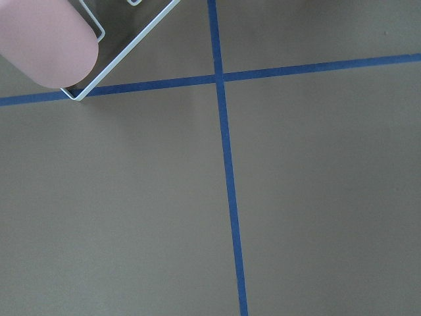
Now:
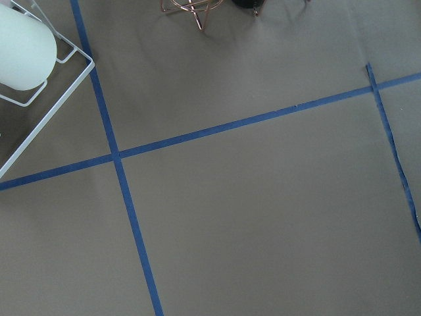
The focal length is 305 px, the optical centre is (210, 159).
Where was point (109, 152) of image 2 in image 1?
[213, 72]
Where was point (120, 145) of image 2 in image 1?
[226, 67]
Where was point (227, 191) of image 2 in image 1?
[334, 139]
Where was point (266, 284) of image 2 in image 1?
[354, 246]
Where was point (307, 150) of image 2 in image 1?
out of view
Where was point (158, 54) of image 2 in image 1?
out of view
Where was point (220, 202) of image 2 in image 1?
[323, 149]
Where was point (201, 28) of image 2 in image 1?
out of view
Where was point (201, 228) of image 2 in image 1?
[297, 173]
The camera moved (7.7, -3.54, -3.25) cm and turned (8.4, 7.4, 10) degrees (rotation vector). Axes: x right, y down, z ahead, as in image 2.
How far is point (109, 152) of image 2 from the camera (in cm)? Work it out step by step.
Match in image 1: (213, 72)
Lens distortion: small
With the camera's turn undone = (213, 72) rotated by (-8.4, -7.4, -10) degrees = (163, 122)
Shift in x = 163 - 109 = 54 px
Pixels from centre = 163 - 210 = -47 px
Depth = (focal length × move right - pixels from centre × move ahead) / shift = (305 × 7.7 - (-47) × (-3.25)) / 54 = (2348.5 - 152.75) / 54 = 2195.75 / 54 = 40.7 cm
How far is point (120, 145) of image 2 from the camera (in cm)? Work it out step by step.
Match in image 1: (226, 67)
Lens distortion: small
With the camera's turn undone = (226, 67) rotated by (-8.4, -7.4, -10) degrees = (175, 116)
Shift in x = 175 - 120 = 55 px
Pixels from centre = 175 - 210 = -35 px
Depth = (focal length × move right - pixels from centre × move ahead) / shift = (305 × 7.7 - (-35) × (-3.25)) / 55 = (2348.5 - 113.75) / 55 = 2234.75 / 55 = 40.6 cm
